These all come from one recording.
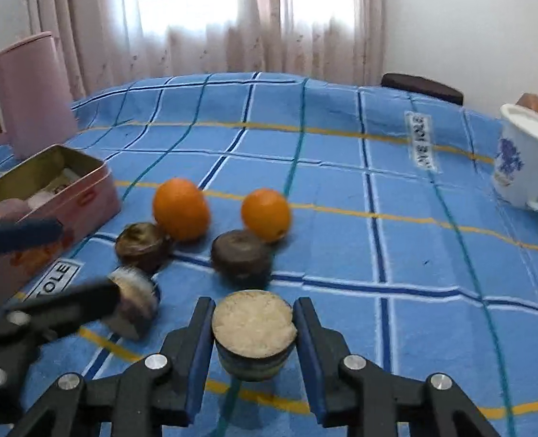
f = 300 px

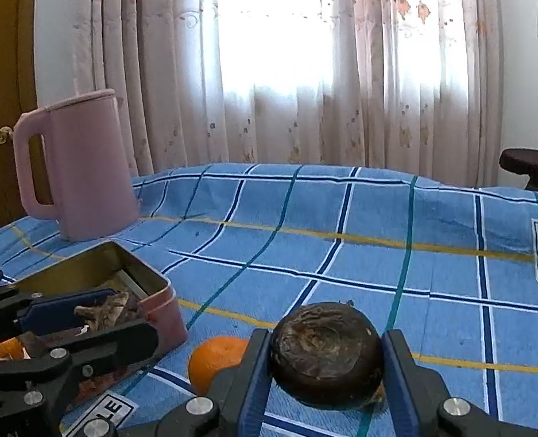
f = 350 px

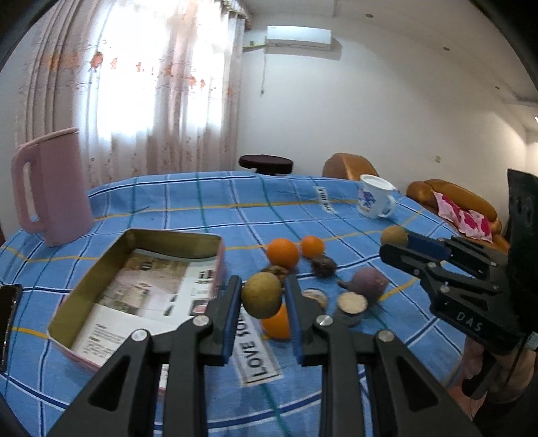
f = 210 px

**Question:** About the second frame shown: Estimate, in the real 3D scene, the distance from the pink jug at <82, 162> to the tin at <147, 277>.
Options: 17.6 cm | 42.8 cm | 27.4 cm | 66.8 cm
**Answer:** 27.4 cm

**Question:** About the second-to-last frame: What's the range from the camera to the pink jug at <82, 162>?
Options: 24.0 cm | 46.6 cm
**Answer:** 46.6 cm

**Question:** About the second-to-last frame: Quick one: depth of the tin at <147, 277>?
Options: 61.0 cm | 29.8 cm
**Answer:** 29.8 cm

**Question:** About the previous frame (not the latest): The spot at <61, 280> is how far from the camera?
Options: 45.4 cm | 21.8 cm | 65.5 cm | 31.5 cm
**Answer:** 31.5 cm

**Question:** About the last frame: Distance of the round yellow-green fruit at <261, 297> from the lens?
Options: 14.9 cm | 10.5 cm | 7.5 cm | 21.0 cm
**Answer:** 10.5 cm

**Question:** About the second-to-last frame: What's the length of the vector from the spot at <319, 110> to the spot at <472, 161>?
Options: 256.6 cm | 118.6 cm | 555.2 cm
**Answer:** 118.6 cm

